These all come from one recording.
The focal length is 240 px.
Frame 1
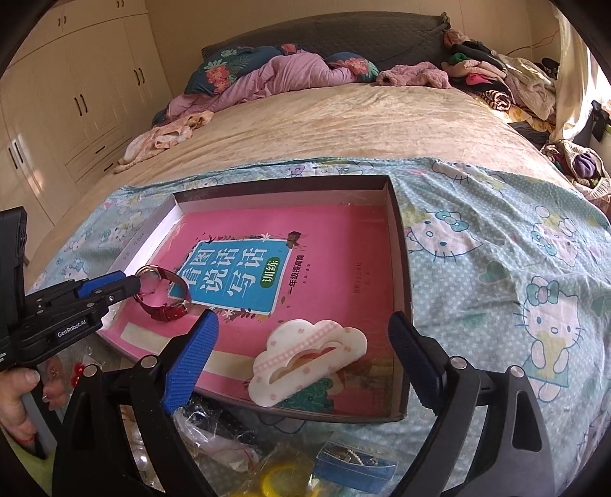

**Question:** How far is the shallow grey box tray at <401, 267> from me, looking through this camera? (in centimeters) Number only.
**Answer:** 16.0

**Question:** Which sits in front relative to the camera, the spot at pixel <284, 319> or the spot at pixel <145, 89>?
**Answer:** spot at pixel <284, 319>

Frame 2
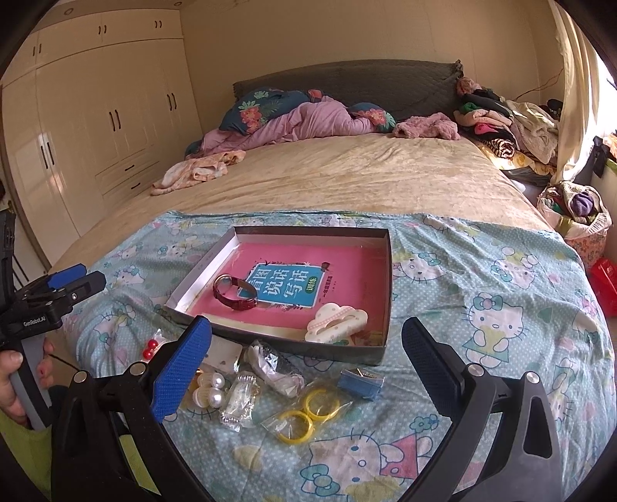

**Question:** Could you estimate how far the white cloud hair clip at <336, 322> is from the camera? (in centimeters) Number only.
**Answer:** 25.9

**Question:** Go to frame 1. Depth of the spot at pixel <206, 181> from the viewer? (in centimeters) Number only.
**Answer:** 39.4

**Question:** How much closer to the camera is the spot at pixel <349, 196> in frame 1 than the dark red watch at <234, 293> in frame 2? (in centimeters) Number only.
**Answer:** 9.9

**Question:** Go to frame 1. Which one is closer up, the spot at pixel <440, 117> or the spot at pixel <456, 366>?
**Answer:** spot at pixel <456, 366>

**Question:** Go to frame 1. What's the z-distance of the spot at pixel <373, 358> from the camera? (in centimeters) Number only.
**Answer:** 14.1

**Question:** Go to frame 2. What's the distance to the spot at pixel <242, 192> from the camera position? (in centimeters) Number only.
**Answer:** 72.0

